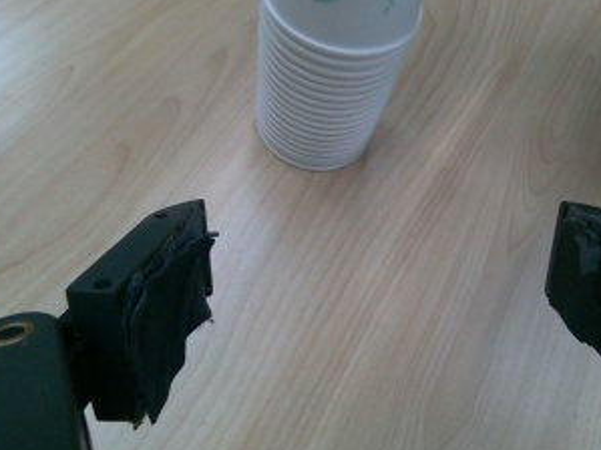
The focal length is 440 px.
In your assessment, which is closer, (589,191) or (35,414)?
(35,414)

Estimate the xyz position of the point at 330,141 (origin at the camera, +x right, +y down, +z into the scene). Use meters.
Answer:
(0.017, -0.045, 0.234)

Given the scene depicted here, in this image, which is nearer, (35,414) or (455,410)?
(35,414)

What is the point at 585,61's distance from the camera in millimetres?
327

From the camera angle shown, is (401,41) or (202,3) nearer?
(401,41)

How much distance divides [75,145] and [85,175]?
0.069ft

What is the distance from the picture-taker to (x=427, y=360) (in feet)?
0.72

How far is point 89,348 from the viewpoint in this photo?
0.228 feet

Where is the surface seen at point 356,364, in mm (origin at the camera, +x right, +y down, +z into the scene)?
(29, 70, 217)

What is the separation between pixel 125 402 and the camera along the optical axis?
72 millimetres

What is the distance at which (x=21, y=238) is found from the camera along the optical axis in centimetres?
22.9

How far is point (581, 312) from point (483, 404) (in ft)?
0.51

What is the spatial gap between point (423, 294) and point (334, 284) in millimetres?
49

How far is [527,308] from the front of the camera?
23.7 centimetres

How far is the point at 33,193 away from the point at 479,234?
249 millimetres

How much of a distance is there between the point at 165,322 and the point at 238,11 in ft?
0.94

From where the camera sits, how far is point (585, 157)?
286 mm

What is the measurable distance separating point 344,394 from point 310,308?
1.78 inches

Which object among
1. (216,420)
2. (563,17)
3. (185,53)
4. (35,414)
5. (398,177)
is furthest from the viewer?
(563,17)

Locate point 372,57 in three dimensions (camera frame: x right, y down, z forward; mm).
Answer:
(30, -69, 176)

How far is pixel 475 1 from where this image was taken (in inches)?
13.44

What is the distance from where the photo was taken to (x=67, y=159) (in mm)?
249

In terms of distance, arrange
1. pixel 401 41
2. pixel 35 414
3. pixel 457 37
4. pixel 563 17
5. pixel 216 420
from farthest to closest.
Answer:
pixel 563 17
pixel 457 37
pixel 216 420
pixel 401 41
pixel 35 414
